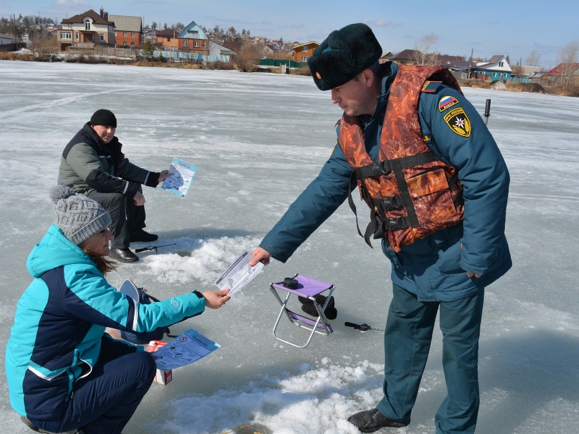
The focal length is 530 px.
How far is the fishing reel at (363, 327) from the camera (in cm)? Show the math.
Opposite edges: (345, 326), (381, 329)
Real span ≈ 24.9 cm
Span in pixels = √((381 - 345)² + (329 - 326)²) = 36 px
Distance from the camera = focal length · real span / span in pixels = 530 · 24.9 / 36 = 366.6 cm
